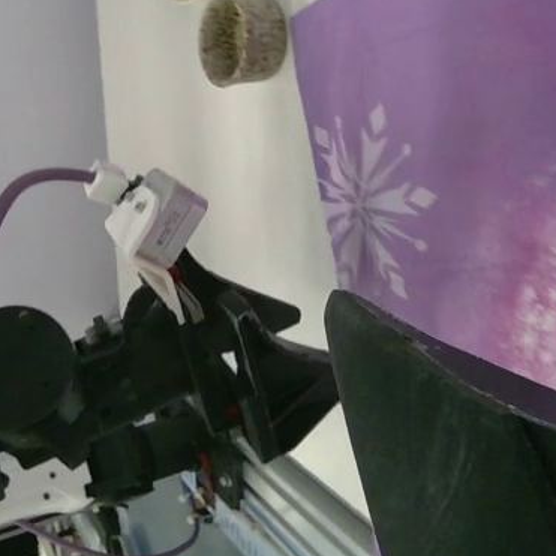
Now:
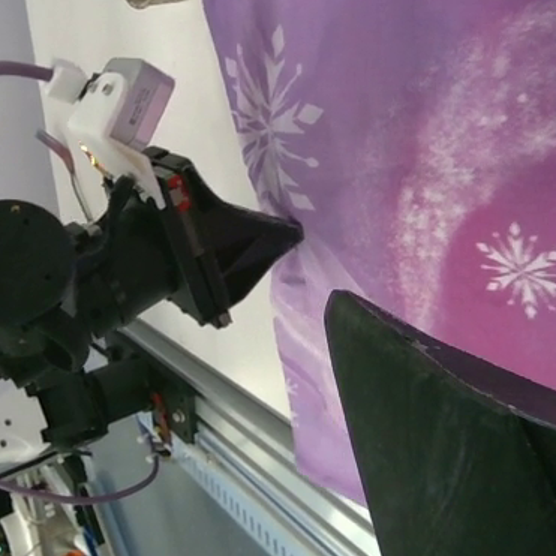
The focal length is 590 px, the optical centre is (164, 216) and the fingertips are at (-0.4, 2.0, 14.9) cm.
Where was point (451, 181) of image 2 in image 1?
out of view
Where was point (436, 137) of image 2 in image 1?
out of view
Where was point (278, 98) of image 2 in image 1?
[380, 175]
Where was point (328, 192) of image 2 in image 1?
[430, 281]
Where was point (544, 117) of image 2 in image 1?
out of view
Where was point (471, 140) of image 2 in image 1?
out of view
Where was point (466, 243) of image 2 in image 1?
out of view
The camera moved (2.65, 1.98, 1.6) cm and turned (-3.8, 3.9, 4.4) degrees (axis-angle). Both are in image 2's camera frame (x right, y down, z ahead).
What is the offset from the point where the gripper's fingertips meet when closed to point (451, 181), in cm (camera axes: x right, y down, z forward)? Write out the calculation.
In image 1: out of view, so can't triangulate
Depth by eye ≈ 28.1 cm
Right of the camera = (x − centre x) × depth ÷ focal length = (451 − 164) × 28.1 ÷ 590 = 13.7 cm
Down from the camera = (y − centre y) × depth ÷ focal length = (181 − 216) × 28.1 ÷ 590 = -1.7 cm
From the fingertips = (right, down, depth) − fingertips = (13.7, -1.7, 28.1) − (-0.4, 2.0, 14.9) = (14.1, -3.7, 13.2) cm
Between the fingers? no
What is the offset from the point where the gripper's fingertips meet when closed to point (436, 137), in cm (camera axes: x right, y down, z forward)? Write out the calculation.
In image 1: out of view, so can't triangulate
Depth by eye ≈ 28.4 cm
Right of the camera = (x − centre x) × depth ÷ focal length = (436 − 164) × 28.4 ÷ 590 = 13.1 cm
Down from the camera = (y − centre y) × depth ÷ focal length = (137 − 216) × 28.4 ÷ 590 = -3.8 cm
From the fingertips = (right, down, depth) − fingertips = (13.1, -3.8, 28.4) − (-0.4, 2.0, 14.9) = (13.5, -5.8, 13.5) cm
Between the fingers? no
